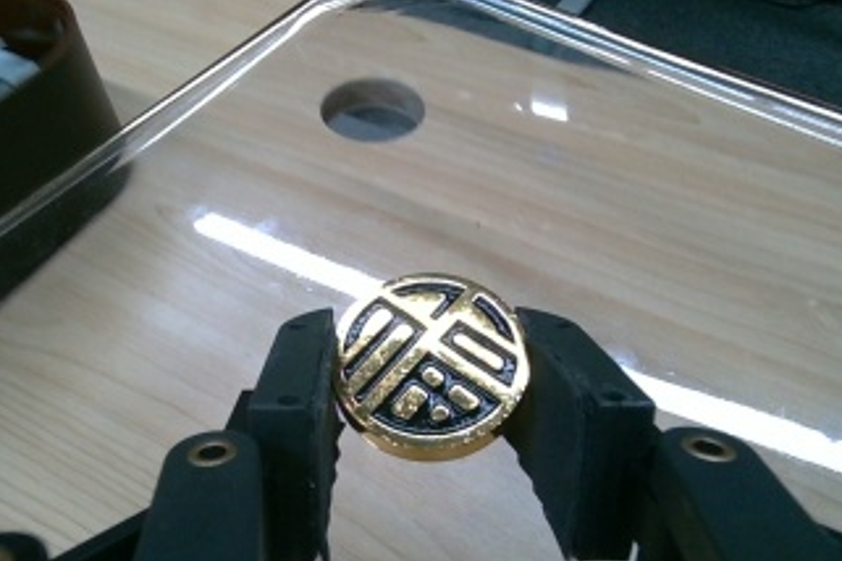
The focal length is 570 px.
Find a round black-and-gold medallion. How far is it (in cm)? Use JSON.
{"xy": [431, 376], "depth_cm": 8.9}
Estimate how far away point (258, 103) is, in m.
0.28
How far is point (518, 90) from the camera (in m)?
0.28
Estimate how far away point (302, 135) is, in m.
0.26
